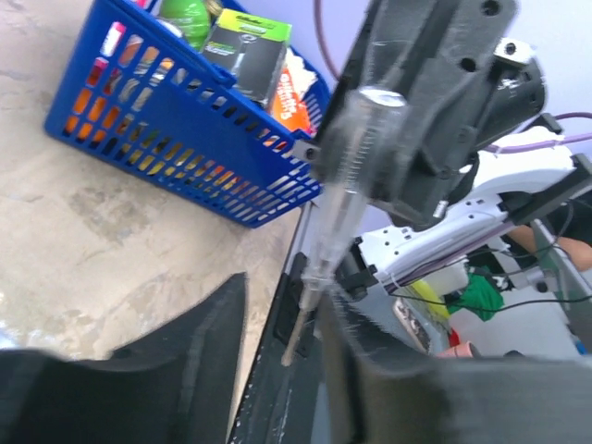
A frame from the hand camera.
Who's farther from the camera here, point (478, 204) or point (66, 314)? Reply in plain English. Given point (478, 204) and point (66, 314), the farther one from the lens is point (478, 204).
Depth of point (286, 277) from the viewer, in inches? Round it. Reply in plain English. Along the camera's viewing axis, point (286, 277) is 24 in out.
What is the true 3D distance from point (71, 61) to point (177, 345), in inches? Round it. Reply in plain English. The distance separating point (71, 61) and point (177, 345) is roughly 15 in.
